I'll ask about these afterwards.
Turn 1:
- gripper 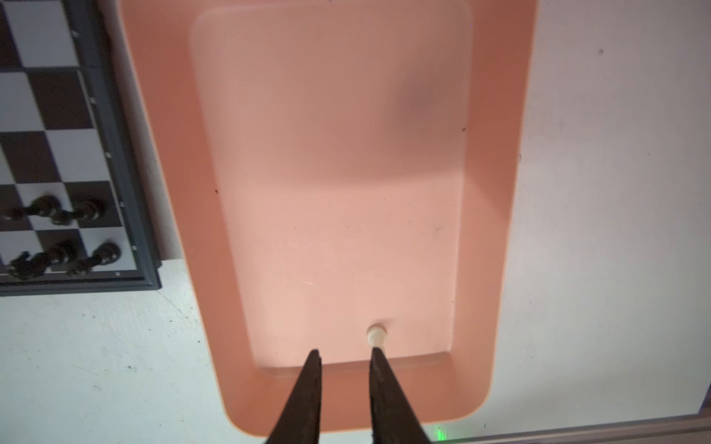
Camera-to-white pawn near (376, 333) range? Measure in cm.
20.0 cm
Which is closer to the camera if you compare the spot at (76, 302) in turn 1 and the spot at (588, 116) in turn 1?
the spot at (588, 116) in turn 1
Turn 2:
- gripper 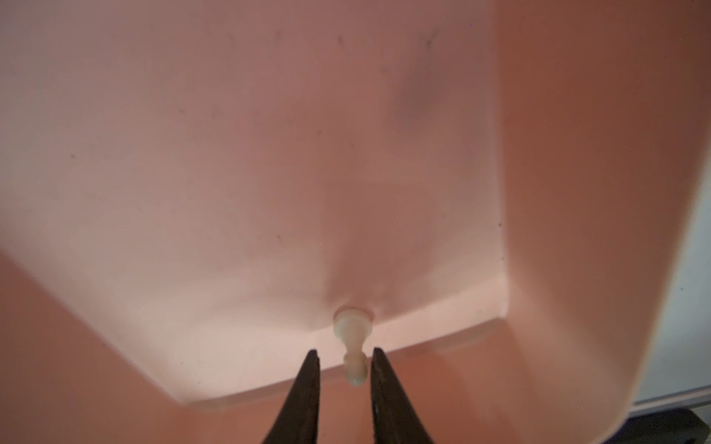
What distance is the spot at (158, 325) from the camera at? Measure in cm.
10.4 cm
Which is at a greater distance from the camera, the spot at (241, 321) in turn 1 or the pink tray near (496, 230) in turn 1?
the spot at (241, 321) in turn 1
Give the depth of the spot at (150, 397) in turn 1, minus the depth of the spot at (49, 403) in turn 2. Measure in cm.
13.3 cm
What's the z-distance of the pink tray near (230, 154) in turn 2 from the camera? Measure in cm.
7.4 cm
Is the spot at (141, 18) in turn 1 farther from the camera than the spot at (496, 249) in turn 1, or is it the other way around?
the spot at (496, 249) in turn 1
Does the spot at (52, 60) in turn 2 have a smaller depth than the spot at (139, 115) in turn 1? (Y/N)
Y
